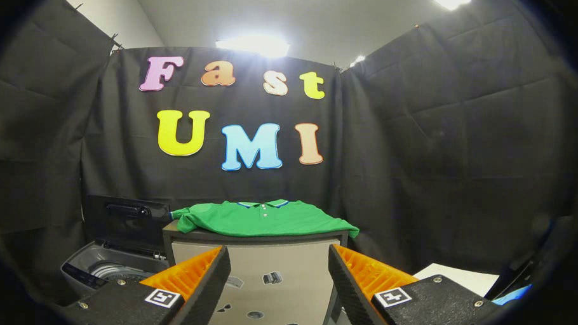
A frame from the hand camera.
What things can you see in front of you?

I can see a green collared shirt, a cabinet, an open-lidded dark machine or bin, black curtains and colourful letters.

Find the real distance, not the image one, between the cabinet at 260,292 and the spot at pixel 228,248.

14.2 centimetres

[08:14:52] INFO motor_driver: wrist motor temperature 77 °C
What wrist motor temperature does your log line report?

77 °C

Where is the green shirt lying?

The green shirt is lying on top of the cabinet.

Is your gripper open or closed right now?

It is open.

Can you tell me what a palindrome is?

A palindrome is a word or phrase that reads the same forwards and backwards, such as 'level'.

